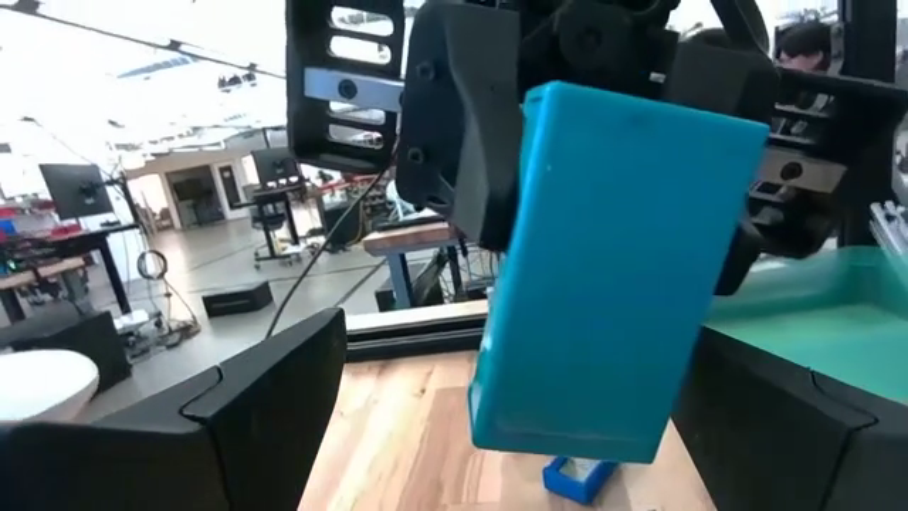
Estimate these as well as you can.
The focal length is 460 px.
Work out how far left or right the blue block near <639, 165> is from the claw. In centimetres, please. Right 1.7 cm.
